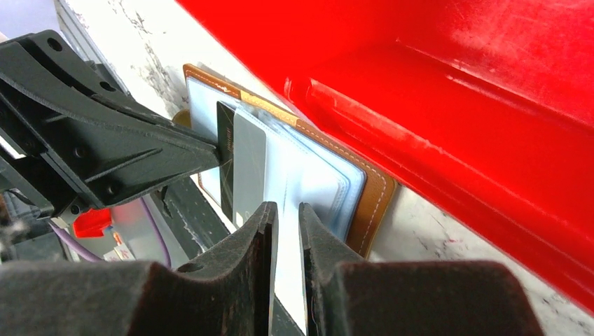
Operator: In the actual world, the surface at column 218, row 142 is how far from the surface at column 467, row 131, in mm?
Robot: 159 millimetres.
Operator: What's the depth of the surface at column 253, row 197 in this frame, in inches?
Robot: 7.2 inches.
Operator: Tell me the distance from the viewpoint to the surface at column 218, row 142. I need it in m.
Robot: 0.194 metres.
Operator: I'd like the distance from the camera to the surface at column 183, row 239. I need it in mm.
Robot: 352 millimetres.
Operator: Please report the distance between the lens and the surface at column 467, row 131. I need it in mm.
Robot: 61 millimetres.
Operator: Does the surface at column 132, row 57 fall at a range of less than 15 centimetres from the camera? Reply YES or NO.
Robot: NO.
